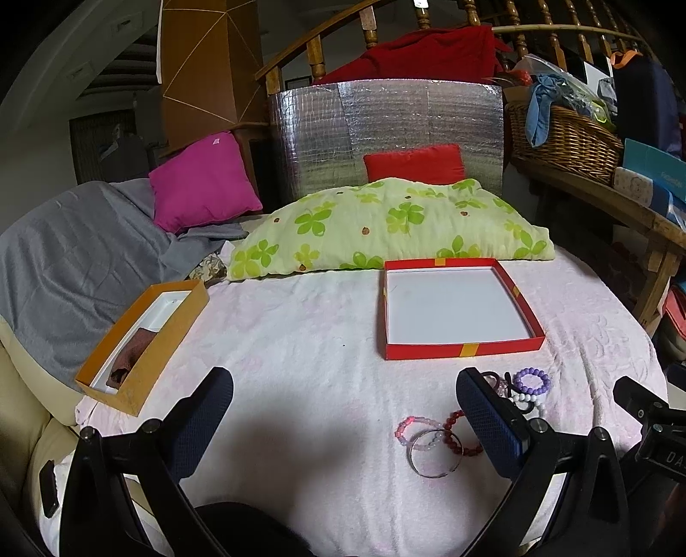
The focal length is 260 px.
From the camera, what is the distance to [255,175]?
3.156ft

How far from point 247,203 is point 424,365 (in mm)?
764

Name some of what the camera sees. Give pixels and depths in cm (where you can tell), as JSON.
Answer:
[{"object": "orange open box", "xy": [141, 342], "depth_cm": 42.0}, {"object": "thin clear bangle", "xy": [432, 454]}, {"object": "pink beaded bracelet", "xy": [413, 430]}, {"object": "round tabletop", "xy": [300, 342], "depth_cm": 43.8}]

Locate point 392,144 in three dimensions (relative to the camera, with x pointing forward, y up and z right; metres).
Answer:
(0.979, 0.636, 0.212)

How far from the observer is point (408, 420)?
0.294 m

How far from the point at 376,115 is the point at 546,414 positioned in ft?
3.728

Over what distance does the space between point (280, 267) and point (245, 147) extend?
2.011 feet

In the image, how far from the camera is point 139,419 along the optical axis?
0.314 metres

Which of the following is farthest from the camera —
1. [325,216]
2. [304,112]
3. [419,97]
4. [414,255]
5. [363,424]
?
[304,112]

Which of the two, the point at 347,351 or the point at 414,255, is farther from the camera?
the point at 414,255

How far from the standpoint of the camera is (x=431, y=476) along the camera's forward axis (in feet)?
0.759

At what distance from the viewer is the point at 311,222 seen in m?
0.641

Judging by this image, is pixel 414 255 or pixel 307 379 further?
pixel 414 255

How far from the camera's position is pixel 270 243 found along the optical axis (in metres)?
0.657

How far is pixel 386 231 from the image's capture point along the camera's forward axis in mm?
603

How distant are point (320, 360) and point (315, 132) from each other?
1.001 m

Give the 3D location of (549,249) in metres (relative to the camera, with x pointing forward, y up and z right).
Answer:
(0.549, 0.123, 0.565)

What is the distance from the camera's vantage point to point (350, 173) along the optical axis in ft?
3.534
